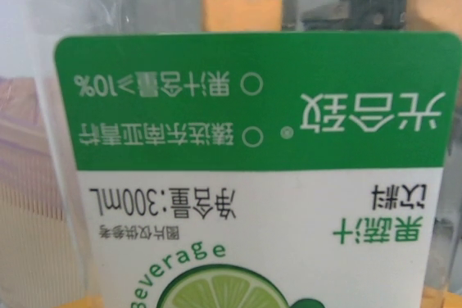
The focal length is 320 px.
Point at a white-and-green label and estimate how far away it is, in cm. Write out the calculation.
Pixel: (260, 169)
Edge pixels: (83, 202), (436, 202)
Span in the image = 436 - 83 = 353 px
True span ~ 5.2 cm
Depth = focal length * true span / span in the image = 320 * 5.2 / 353 = 4.7 cm
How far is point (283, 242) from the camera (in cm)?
4.7
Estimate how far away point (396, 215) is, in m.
0.045
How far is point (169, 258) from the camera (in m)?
0.050
